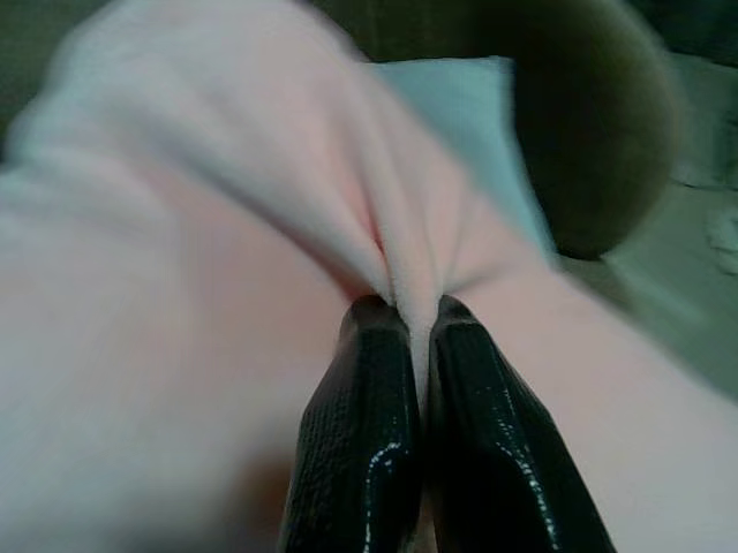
[INFO] the point at (137, 226) camera distance (mm): 126
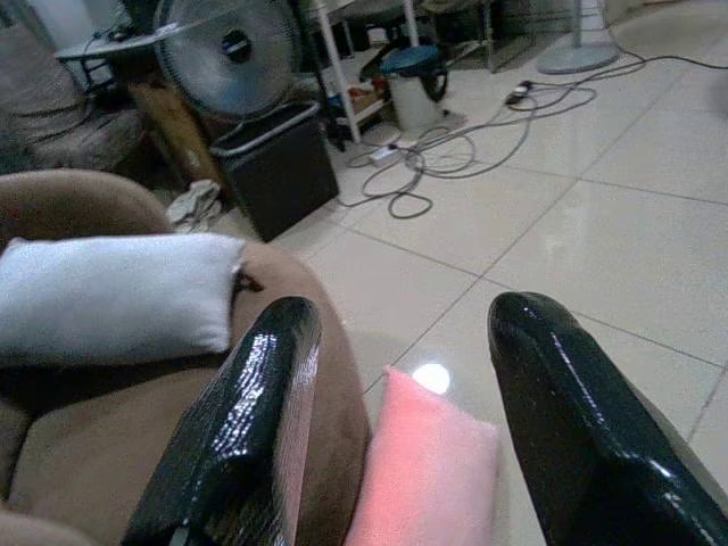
[INFO] the point at (647, 324) camera distance (mm): 1015
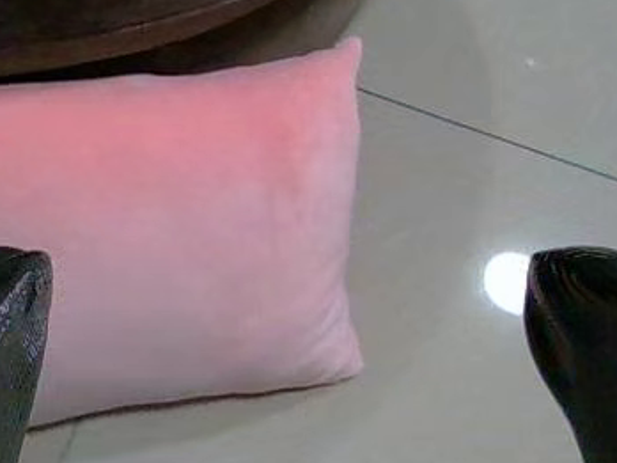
[INFO] the point at (479, 430) camera distance (mm): 602
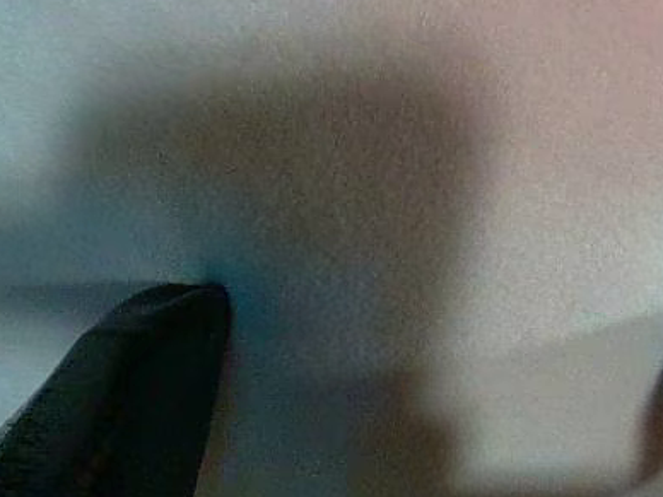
[INFO] the point at (366, 470) camera distance (mm): 106
